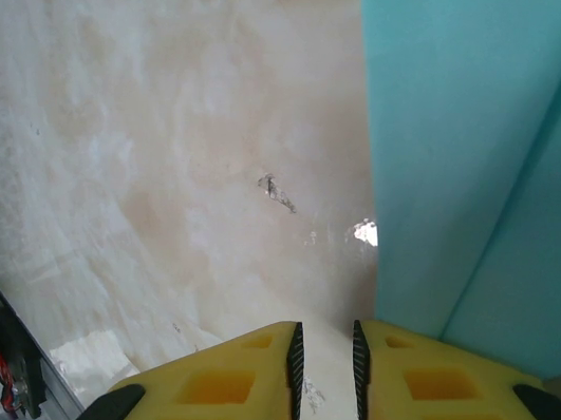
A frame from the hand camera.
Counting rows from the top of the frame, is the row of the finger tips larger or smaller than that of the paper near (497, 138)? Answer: larger
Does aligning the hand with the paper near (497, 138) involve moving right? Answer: yes
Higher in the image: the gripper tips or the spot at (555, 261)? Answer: the spot at (555, 261)
